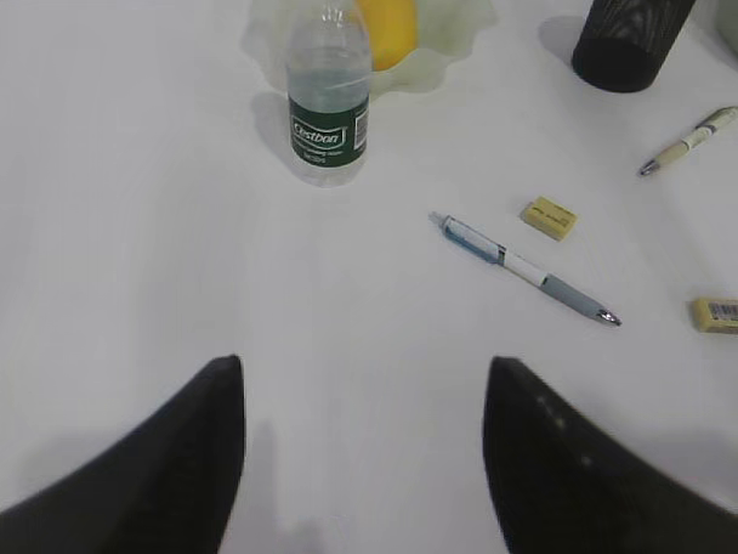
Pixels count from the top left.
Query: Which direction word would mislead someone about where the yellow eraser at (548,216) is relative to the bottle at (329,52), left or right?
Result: Left
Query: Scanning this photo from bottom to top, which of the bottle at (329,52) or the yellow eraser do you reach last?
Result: The bottle
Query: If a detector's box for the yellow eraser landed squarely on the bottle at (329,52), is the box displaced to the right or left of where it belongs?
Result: Left
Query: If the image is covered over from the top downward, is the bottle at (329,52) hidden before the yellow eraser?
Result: Yes
